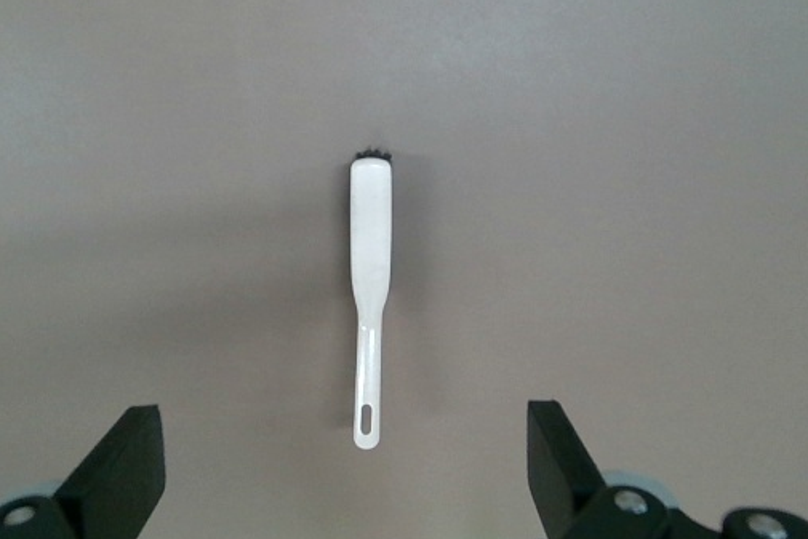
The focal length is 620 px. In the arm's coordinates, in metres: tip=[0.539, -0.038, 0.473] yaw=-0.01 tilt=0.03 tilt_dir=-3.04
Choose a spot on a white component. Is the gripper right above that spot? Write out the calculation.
White component: pixel (370, 173)
Going straight down, the gripper lands at: (383, 197)
Gap right in the picture ≈ -0.011 m
Gap up in the picture ≈ 0.023 m
Picture right, in the arm's axes = (cos(yaw), sin(yaw)) = (cos(-0.01), sin(-0.01)) = (1.000, -0.010)
Picture up, in the arm's axes = (-sin(yaw), cos(yaw)) = (0.010, 1.000)
Move = gap right × picture right + gap up × picture up = -0.011 × (1.000, -0.010) + 0.023 × (0.010, 1.000) = (-0.011, 0.023) m
New position = tip + move = (0.539, -0.038) + (-0.011, 0.023) = (0.528, -0.015) m
Distance to move = √((-0.011)² + 0.023²) = 0.025 m
Lined up (within 0.02 m)? 0.025 ≥ 0.02, so no
